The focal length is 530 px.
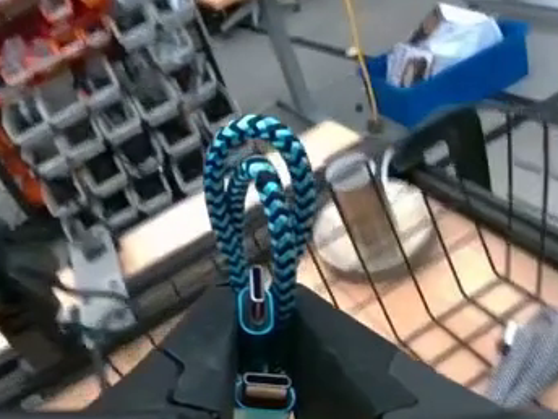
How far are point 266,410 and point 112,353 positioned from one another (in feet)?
1.30

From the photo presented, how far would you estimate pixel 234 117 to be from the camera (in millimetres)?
2146

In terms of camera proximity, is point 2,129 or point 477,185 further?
point 2,129

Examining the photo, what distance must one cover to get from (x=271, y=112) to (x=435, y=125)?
7.566 feet

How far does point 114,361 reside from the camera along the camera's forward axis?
1.465 ft

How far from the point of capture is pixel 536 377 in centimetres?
31.9

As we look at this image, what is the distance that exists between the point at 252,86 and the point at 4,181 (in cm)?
153.8

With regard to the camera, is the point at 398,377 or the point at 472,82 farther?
the point at 472,82

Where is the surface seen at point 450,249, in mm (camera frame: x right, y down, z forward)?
(129, 31, 425)

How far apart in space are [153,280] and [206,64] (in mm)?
1681

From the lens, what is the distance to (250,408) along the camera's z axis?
0.306ft

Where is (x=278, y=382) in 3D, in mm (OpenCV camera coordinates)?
(0, 31, 94)

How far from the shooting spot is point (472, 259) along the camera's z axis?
413 millimetres

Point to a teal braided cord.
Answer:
(284, 244)

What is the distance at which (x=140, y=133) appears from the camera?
2027 mm

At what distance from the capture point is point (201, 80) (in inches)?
80.52

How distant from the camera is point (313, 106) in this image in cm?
267.6
